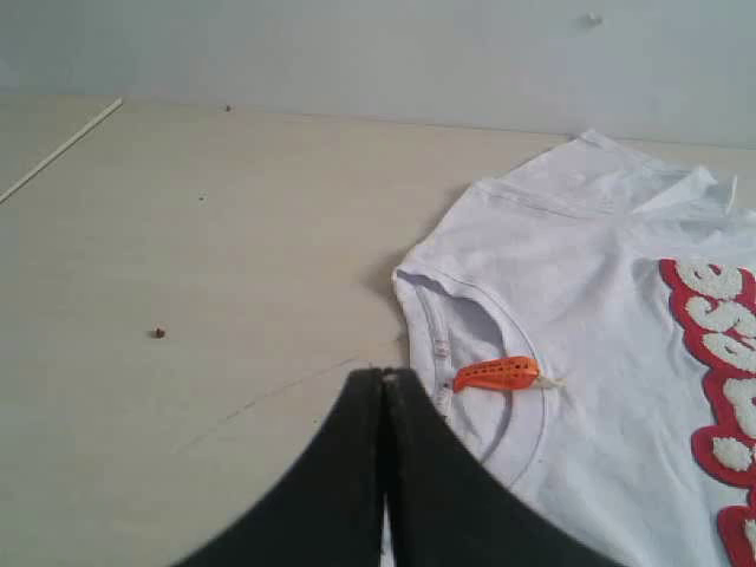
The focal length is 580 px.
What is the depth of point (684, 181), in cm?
57.4
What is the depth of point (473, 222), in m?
0.50
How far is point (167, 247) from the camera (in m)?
0.46
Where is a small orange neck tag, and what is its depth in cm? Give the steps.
Position in the image: (496, 373)
Opposite edges: (453, 379), (541, 371)
Size in the image = sqrt((541 - 453)^2 + (379 - 371)^2) = 88 px
True size: about 5.1 cm
Depth = focal length * true size / size in the image = 580 * 5.1 / 88 = 33.6 cm
